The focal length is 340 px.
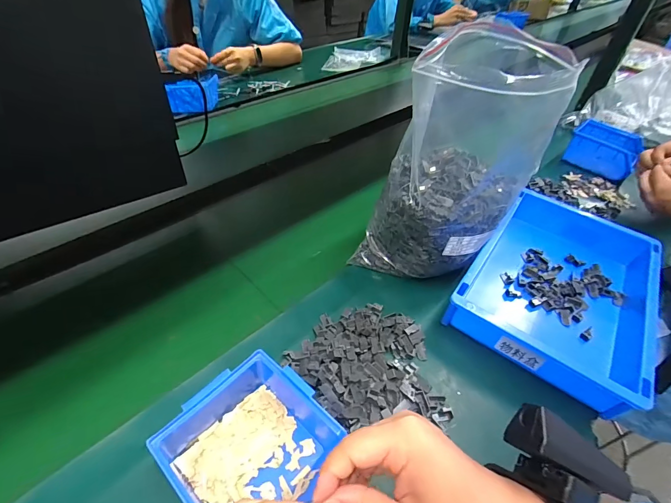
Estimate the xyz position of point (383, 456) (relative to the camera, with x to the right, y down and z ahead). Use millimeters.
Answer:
(27, 118, 197)

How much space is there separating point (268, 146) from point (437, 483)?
97.2 cm

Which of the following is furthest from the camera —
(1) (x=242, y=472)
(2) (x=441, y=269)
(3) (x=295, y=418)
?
(2) (x=441, y=269)

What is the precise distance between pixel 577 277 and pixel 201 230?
634 mm

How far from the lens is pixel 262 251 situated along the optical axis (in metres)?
0.545

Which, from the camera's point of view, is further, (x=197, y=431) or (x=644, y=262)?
(x=644, y=262)

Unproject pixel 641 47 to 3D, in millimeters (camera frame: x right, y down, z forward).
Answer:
(1365, -910, 1528)

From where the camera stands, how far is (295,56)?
1267mm

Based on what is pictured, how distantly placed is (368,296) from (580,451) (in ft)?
0.986

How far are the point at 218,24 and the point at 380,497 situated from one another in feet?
4.647

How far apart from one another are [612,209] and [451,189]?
1.560ft

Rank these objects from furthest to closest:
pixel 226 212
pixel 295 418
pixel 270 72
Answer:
pixel 270 72 → pixel 226 212 → pixel 295 418

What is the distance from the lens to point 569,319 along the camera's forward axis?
0.462 meters

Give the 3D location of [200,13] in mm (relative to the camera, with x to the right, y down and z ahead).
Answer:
(-451, -795, 1145)

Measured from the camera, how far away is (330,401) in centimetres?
36.2

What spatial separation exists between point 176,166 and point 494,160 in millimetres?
510

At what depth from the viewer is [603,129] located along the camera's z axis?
0.797 m

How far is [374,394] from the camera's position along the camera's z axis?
0.365 meters

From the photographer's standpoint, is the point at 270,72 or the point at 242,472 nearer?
the point at 242,472

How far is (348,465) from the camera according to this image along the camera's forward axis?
0.201 metres

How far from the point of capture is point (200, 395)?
311 millimetres

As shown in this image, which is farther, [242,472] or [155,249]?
[155,249]

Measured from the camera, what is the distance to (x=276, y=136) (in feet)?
3.299
